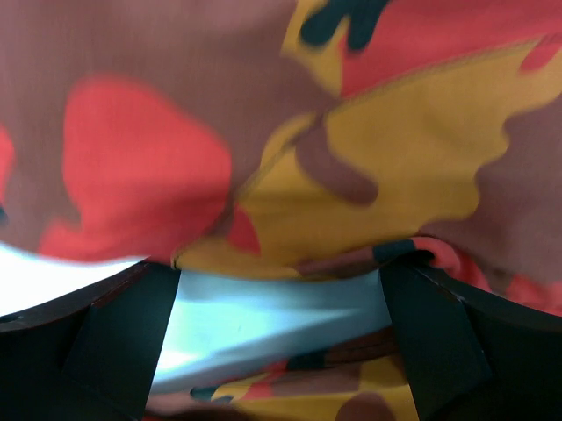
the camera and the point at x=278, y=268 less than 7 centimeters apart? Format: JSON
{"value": false}
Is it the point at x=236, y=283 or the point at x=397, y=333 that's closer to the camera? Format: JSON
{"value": "point at x=397, y=333"}
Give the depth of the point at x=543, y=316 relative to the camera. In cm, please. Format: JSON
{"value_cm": 7.5}
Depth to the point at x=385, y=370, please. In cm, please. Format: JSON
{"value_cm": 14.8}
